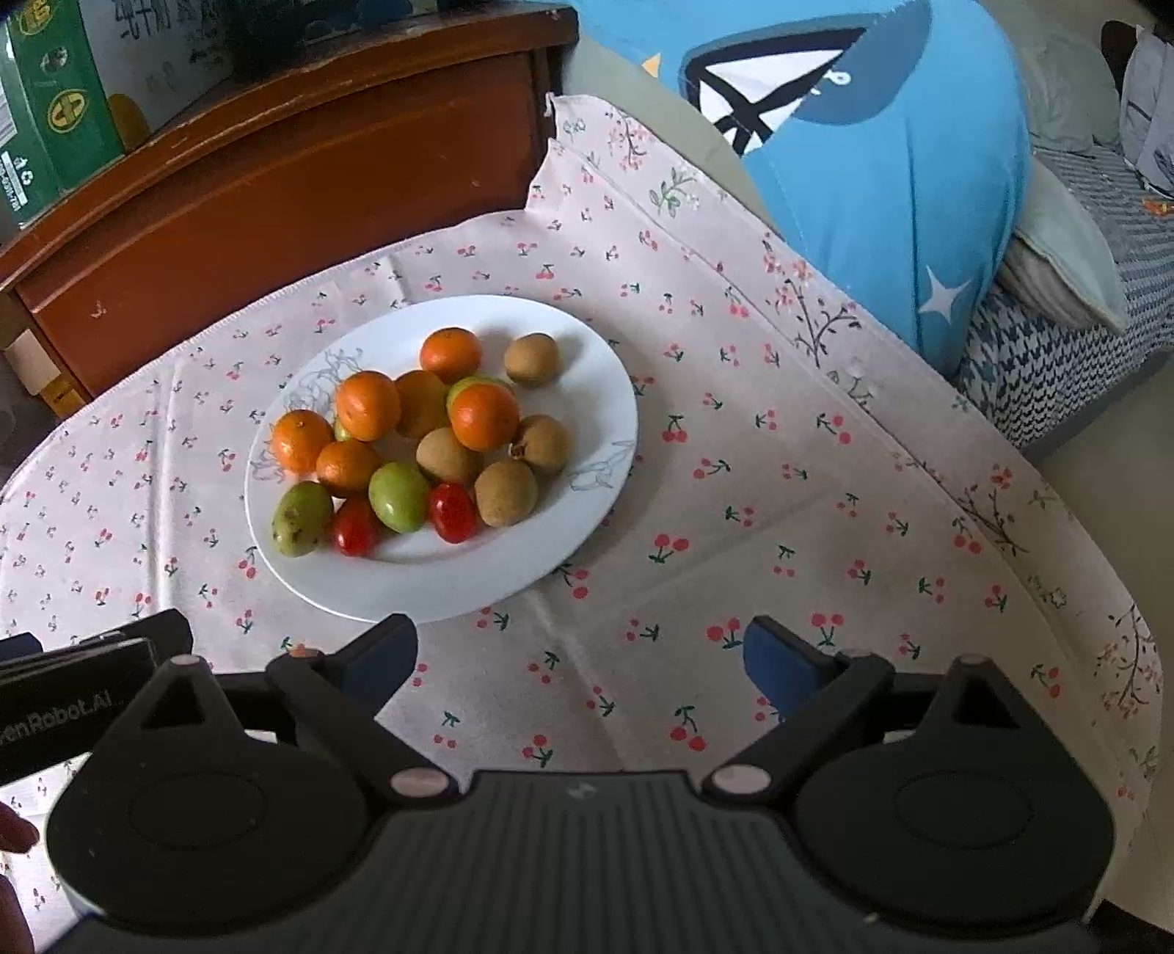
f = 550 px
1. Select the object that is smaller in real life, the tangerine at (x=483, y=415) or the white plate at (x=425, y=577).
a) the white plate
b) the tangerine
b) the tangerine
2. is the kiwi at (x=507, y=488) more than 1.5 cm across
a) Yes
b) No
a) Yes
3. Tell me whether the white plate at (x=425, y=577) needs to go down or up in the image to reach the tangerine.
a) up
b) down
a) up
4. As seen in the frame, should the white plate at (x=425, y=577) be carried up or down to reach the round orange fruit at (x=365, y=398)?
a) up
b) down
a) up
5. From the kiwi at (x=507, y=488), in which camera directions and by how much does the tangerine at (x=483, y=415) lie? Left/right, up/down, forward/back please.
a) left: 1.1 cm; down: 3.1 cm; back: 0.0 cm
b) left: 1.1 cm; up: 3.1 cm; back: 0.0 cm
b) left: 1.1 cm; up: 3.1 cm; back: 0.0 cm
